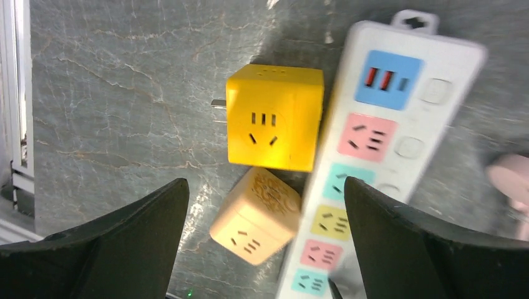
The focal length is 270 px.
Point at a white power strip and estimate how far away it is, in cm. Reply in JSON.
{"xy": [410, 68], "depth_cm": 16.7}
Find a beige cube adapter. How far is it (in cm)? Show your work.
Pixel: (254, 227)
Edge pixels: (235, 254), (283, 182)
Size in pixels = √((283 - 235)² + (254 - 182)²) = 87 px
True size ≈ 7.5 cm
Depth = focal length · true size / size in pixels = 270 · 7.5 / 87 = 23.3 cm
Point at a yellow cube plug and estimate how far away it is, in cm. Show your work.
Pixel: (274, 93)
Edge pixels: (227, 112), (319, 121)
Size in pixels = √((319 - 227)² + (121 - 112)²) = 92 px
True size ≈ 5.7 cm
Depth = focal length · true size / size in pixels = 270 · 5.7 / 92 = 16.7 cm
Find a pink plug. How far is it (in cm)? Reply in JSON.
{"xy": [508, 172], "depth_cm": 19.1}
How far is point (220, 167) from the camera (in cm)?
26.2
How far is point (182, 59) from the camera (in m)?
0.22
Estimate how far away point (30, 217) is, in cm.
36.7
